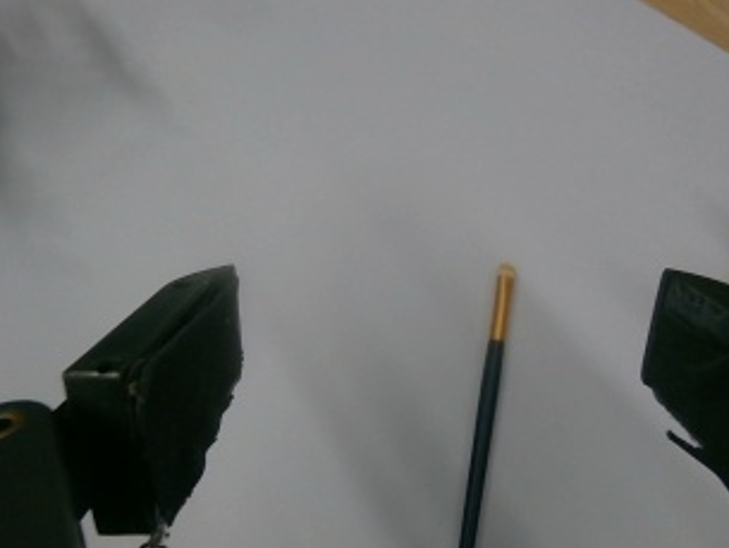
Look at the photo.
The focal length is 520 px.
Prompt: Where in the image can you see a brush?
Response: x=488, y=400

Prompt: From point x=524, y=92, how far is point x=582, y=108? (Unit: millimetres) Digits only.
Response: 38

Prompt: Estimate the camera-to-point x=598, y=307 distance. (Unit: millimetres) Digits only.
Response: 252

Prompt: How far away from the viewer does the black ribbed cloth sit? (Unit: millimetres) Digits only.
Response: black ribbed cloth not visible

